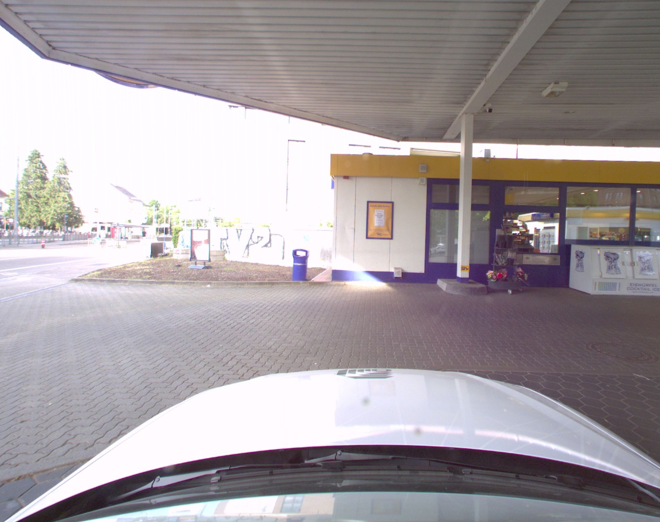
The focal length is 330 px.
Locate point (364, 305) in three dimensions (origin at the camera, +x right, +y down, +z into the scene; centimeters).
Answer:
(75, 90, 693)

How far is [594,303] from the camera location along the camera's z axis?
6.79m

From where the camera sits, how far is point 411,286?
867cm

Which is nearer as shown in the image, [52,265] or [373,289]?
[373,289]

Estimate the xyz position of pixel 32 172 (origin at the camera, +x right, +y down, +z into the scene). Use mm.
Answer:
(-55709, -16665, 67716)

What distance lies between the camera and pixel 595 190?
9306 millimetres

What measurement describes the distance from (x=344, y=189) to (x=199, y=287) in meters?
4.93

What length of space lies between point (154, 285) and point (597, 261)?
39.8 feet

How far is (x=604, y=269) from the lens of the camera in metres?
7.66

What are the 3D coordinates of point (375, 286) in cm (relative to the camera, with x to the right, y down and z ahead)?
(125, 66, 884)

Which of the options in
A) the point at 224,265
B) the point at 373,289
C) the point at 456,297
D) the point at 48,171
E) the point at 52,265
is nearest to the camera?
the point at 456,297

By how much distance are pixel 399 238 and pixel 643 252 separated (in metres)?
6.02

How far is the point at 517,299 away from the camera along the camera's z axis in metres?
7.13

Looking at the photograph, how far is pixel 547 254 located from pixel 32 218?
8455 centimetres

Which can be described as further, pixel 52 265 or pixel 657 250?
pixel 52 265

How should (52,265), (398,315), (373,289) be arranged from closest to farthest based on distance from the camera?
(398,315) → (373,289) → (52,265)

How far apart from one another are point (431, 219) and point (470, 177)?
4.98 feet

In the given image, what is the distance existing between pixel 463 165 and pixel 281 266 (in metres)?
9.99

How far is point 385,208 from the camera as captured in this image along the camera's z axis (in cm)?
917

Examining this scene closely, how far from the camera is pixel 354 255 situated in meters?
9.36

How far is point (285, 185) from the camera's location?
3975cm

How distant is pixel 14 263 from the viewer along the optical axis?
19.1m

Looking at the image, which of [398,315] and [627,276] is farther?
[627,276]
